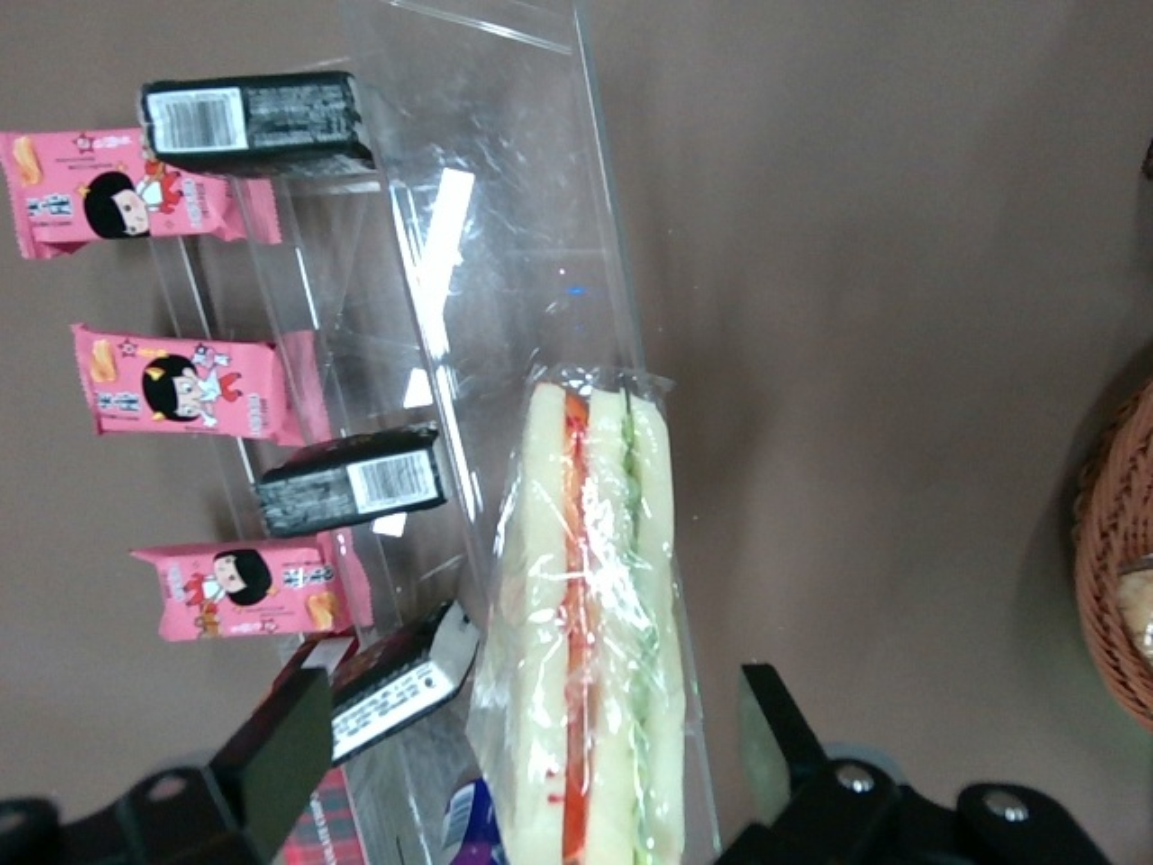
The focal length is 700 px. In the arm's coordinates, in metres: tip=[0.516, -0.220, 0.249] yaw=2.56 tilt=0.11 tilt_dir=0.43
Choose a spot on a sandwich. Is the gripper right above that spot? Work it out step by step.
Sandwich: pixel (588, 633)
Spot straight below the gripper: (560, 581)
Offset right in the picture: about 0.008 m
Offset up in the picture: about -0.013 m
Picture right, in the arm's axes = (cos(yaw), sin(yaw)) = (cos(2.56), sin(2.56)) = (-0.836, 0.549)
Picture up, in the arm's axes = (-sin(yaw), cos(yaw)) = (-0.549, -0.836)
Move = offset right * picture right + offset up * picture up = 0.008 * (-0.836, 0.549) + (-0.013) * (-0.549, -0.836) = (0.000, 0.015) m
New position = tip + move = (0.516, -0.220) + (0.000, 0.015) = (0.516, -0.205) m
Length of the move = sqrt(0.000^2 + 0.015^2) = 0.015 m
Lined up (within 0.02 m)? 0.015 < 0.02, so yes
